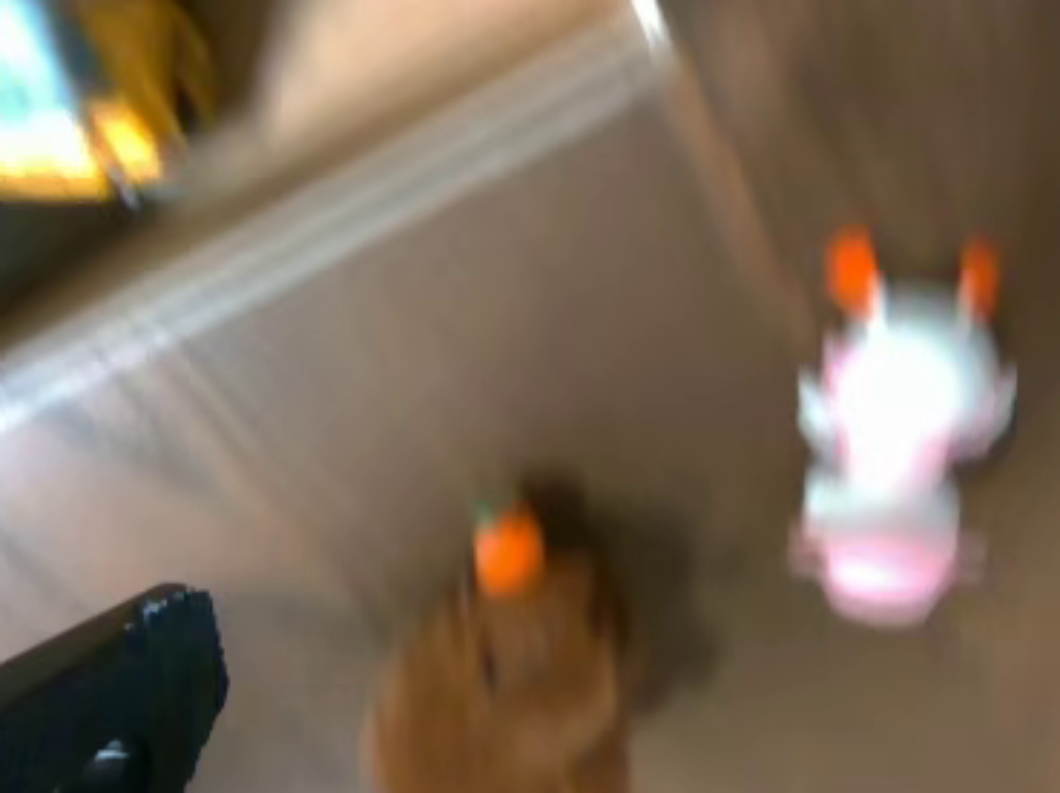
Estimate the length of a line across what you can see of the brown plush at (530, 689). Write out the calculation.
True size ≈ 7.9 cm
Opposite edges: (383, 689), (624, 689)
Size in pixels = 624 - 383 = 241 px
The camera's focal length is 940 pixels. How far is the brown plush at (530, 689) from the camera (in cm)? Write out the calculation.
Depth = focal length · true size / size in pixels = 940 · 7.9 / 241 = 30.8 cm
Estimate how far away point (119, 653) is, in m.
0.082
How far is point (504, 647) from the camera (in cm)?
28.0
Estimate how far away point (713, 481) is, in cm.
34.0
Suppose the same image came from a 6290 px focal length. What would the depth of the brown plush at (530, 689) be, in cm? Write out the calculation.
Depth = focal length · true size / size in pixels = 6290 · 7.9 / 241 = 206.2 cm
